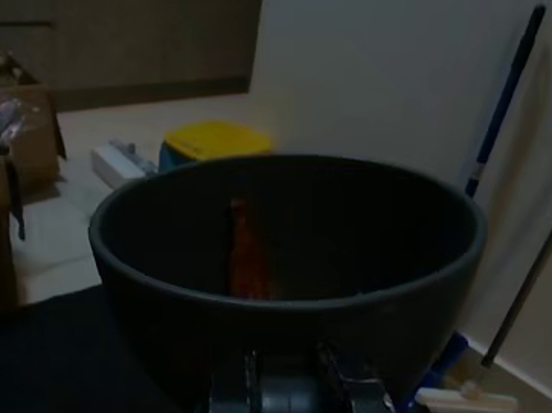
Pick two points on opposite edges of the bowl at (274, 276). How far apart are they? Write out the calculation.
Actual span ≈ 8.0 cm
Opposite edges: (102, 286), (478, 265)
Span in pixels = √((478 − 102)² + (286 − 265)²) = 377 px
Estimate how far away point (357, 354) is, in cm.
11.4
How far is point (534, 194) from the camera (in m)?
1.03
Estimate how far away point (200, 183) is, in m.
0.19
